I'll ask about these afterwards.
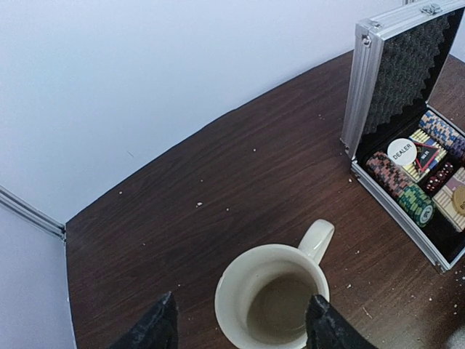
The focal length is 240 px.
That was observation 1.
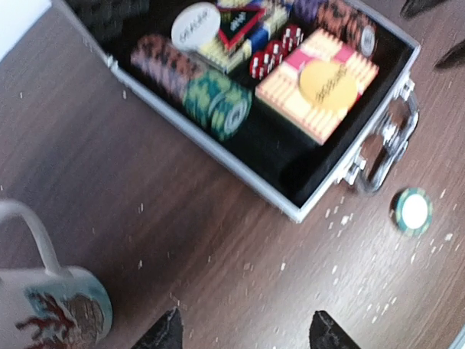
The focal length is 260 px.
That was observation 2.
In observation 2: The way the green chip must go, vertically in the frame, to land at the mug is down.
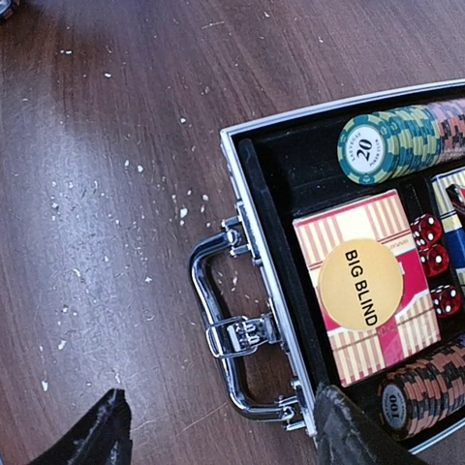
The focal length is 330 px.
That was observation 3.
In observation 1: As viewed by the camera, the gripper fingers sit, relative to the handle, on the left.
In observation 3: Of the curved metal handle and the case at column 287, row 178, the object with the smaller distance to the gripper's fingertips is the curved metal handle.
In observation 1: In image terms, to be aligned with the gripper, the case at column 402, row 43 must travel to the left.
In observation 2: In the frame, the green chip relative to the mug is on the right.
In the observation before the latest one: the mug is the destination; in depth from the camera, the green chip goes closer
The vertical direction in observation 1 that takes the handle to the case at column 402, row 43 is up.
